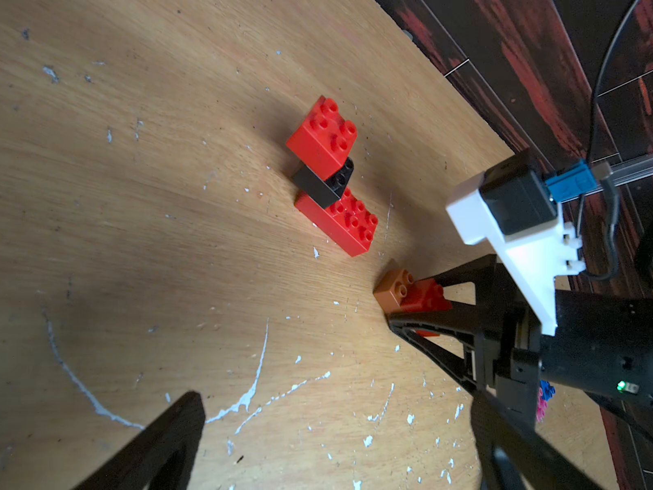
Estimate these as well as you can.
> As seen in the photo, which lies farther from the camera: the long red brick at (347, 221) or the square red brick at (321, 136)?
the long red brick
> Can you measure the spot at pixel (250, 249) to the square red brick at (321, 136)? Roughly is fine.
80 mm
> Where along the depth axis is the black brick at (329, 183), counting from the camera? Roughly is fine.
181 mm
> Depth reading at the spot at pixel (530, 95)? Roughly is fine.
481 mm
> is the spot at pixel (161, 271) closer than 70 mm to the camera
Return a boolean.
false
